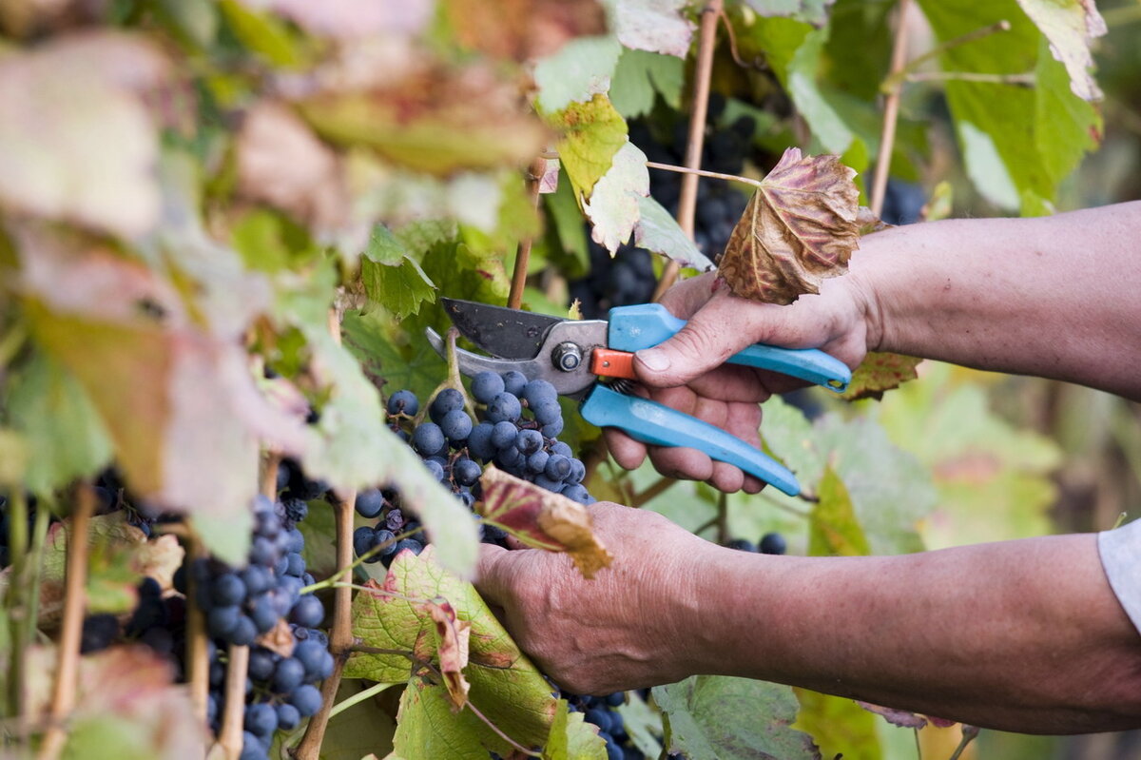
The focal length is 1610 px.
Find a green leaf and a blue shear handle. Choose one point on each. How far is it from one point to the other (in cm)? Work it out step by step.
Green leaf: at (486, 649), depth ≈ 71.2 cm
Blue shear handle: at (757, 354), depth ≈ 83.8 cm
Gap in the image plane ≈ 18.9 cm
Depth gap = 83.8 - 71.2 = 12.6 cm
Total distance = √(gap in the image plane² + depth gap²) = √(18.9² + 12.6²) = 22.7 cm
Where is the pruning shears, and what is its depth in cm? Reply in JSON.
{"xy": [610, 373], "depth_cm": 80.1}
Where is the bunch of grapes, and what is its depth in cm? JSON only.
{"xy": [469, 451], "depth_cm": 72.6}
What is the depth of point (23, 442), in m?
0.507
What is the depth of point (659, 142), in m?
1.023
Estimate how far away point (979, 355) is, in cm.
91.5
